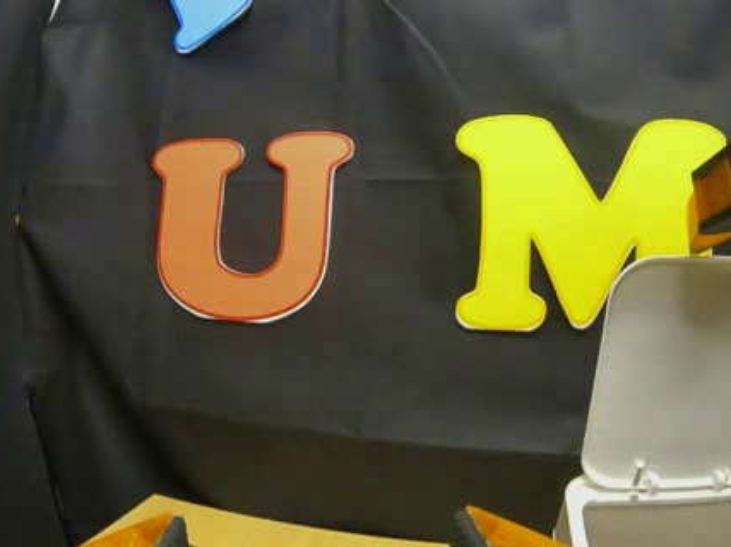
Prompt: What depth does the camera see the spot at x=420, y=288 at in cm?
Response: 64.2

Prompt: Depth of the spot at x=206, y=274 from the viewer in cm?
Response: 69.4

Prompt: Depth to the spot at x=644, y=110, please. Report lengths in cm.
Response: 58.7

